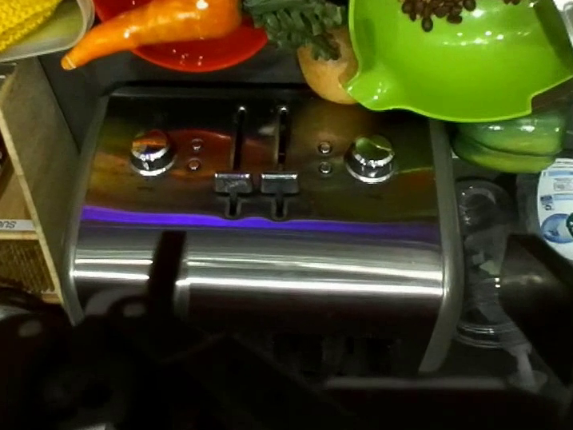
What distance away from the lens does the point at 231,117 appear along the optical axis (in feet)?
1.530

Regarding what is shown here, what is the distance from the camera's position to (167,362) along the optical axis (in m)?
0.093

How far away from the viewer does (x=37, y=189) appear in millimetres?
487

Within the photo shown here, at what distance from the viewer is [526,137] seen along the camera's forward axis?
454 mm

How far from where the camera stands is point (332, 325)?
42.6 centimetres

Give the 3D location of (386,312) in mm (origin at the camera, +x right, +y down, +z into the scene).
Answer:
(69, 68, 417)

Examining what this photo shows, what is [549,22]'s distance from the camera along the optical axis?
416 mm

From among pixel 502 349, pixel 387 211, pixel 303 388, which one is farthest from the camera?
pixel 502 349

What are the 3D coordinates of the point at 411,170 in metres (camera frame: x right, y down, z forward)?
(0.092, -0.033, 0.441)

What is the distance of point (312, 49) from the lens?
1.378 feet

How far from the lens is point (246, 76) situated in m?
0.493

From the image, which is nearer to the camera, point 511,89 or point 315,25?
point 315,25

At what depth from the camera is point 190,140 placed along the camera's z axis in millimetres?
452

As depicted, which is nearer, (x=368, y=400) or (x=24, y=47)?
(x=368, y=400)

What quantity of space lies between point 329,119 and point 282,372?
39.0cm

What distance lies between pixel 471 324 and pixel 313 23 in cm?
32.2

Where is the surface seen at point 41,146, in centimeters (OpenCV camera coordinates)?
(-21.3, -5.9, 49.3)

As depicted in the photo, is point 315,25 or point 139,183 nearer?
point 315,25

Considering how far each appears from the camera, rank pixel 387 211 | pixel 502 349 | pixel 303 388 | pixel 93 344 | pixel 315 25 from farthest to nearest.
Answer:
1. pixel 502 349
2. pixel 387 211
3. pixel 315 25
4. pixel 93 344
5. pixel 303 388

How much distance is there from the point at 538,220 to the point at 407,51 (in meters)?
0.195

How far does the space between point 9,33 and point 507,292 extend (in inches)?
16.22

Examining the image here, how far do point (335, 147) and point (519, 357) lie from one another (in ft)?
0.981

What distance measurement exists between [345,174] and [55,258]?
0.915ft
